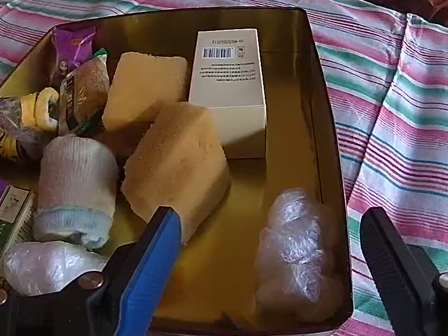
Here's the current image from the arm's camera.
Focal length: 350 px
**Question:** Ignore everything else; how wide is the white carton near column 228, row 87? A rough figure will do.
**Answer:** 5 cm

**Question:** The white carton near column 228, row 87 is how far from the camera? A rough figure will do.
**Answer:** 23 cm

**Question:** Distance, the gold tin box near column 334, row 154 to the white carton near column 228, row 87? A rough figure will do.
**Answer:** 9 cm

